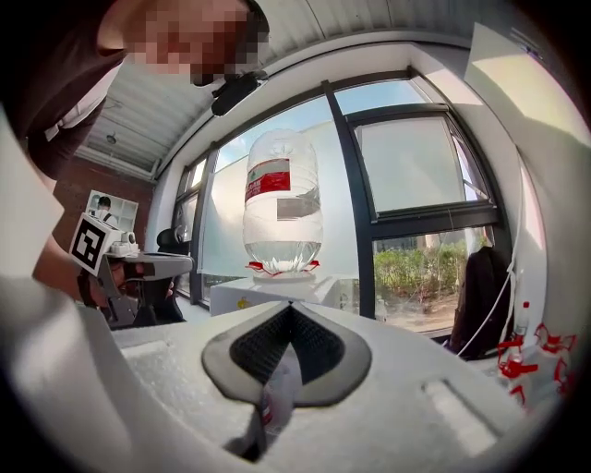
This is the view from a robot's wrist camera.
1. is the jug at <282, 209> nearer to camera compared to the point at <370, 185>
Yes
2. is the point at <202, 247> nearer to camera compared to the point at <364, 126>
No
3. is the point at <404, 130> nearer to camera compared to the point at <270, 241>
No
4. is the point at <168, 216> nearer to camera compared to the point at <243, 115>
No
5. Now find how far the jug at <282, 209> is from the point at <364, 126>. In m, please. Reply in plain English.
Somewhere around 1.009m.
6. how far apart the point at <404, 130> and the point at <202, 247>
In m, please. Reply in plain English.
My estimate is 2.165m.
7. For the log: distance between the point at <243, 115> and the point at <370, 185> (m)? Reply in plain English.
Best guess: 1.654m.
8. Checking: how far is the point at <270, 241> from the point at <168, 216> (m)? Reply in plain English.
Looks like 2.468m.
